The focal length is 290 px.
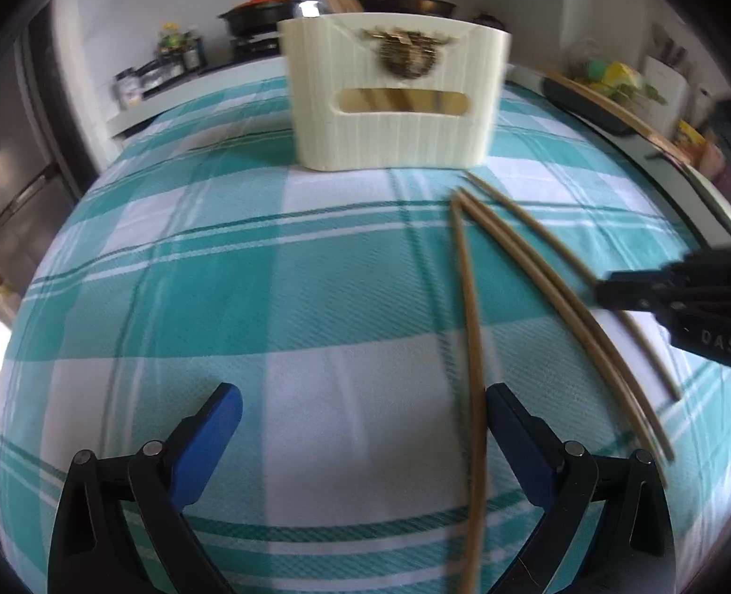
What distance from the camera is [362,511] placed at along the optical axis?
0.280 feet

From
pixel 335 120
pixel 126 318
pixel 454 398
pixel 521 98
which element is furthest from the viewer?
pixel 521 98

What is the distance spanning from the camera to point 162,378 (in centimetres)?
11.5

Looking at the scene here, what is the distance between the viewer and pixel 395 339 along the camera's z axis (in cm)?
12.8

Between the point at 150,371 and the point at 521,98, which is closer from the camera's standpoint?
the point at 150,371

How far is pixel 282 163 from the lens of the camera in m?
0.228

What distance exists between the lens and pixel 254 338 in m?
0.129

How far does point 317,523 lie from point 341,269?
4.77 inches

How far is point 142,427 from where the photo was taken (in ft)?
0.322

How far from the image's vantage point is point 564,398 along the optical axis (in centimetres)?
10.6

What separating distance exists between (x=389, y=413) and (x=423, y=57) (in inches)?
8.16

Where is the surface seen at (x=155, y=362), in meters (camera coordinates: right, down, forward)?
(-0.109, 0.034, 0.119)

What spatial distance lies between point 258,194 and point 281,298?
0.106 meters

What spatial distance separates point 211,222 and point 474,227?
0.180 metres

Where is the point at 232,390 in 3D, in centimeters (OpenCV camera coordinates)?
(-5.3, 3.7, 10.3)

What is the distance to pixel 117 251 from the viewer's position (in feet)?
0.567

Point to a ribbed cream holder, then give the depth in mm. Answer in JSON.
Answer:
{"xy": [392, 94], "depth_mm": 164}

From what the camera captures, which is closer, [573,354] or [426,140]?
[573,354]
